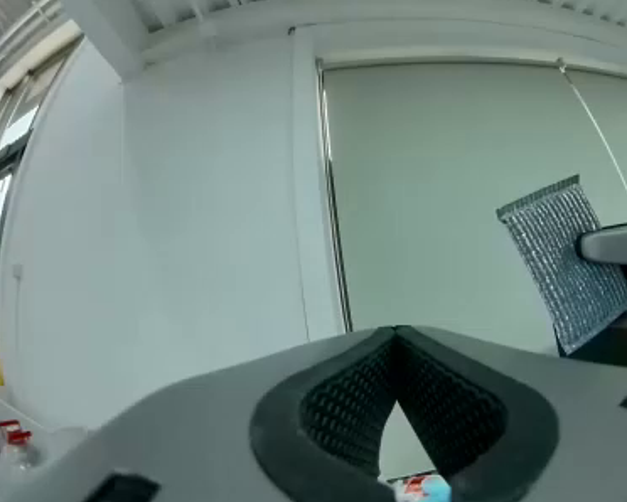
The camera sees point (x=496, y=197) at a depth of 39 inches.
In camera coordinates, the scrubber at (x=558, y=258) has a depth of 6 inches.
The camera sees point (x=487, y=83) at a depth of 42 inches.
